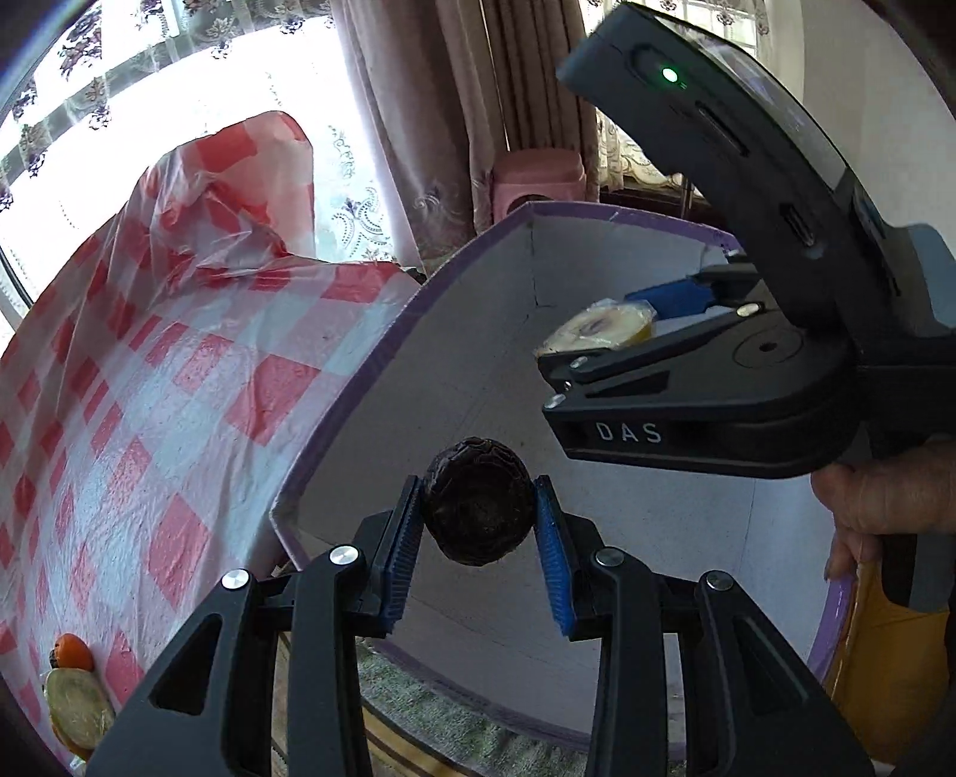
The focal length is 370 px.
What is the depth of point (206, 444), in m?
0.179
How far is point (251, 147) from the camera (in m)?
0.248
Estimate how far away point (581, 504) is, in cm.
23.6
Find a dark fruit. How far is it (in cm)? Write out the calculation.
Location: (478, 502)
Edges: (426, 528), (529, 474)
Size in the image = sqrt((529 - 426)**2 + (528 - 474)**2) = 116 px
Real size ~ 3.6 cm
Distance = focal length * real size / size in the image = 370 * 3.6 / 116 = 11.5 cm
